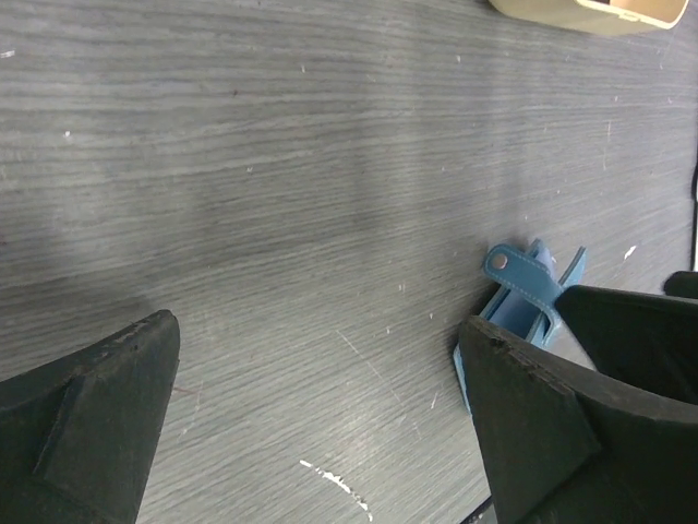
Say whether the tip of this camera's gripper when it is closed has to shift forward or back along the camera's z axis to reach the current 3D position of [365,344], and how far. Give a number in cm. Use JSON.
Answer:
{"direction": "forward", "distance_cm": 7.8}

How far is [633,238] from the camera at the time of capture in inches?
18.34

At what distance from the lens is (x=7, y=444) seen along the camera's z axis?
6.5 cm

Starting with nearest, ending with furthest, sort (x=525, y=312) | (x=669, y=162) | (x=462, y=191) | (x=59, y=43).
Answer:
(x=59, y=43)
(x=462, y=191)
(x=525, y=312)
(x=669, y=162)

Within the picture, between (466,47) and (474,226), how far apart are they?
94mm

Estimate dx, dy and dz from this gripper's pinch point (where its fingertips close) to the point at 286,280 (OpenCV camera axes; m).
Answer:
(-0.015, -0.012, 0.037)

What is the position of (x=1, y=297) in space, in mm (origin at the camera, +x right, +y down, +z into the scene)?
(-93, 9, 120)

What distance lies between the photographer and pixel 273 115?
16.7 cm

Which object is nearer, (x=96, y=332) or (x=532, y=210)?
(x=96, y=332)

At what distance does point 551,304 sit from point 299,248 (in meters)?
0.15

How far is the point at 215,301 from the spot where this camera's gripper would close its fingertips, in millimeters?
41

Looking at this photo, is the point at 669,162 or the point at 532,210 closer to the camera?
the point at 532,210

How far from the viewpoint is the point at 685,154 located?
1.729ft

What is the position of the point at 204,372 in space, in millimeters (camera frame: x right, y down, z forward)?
(-53, 40, 168)

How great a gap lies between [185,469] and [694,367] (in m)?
0.17

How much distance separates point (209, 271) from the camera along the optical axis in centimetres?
16.2

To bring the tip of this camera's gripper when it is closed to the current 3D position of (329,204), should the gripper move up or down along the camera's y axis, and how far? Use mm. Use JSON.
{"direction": "up", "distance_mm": 42}

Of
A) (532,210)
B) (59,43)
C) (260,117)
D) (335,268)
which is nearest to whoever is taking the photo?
(59,43)

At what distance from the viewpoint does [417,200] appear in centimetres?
23.1

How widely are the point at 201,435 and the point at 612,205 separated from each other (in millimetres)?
383

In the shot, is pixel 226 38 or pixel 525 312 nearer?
pixel 226 38

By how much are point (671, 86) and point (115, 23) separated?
0.50 metres

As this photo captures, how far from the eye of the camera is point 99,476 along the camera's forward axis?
0.306 feet

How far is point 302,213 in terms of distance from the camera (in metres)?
0.18

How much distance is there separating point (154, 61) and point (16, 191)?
53 mm

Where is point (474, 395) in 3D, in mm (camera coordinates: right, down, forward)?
(35, 37, 133)

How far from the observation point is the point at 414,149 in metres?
0.22
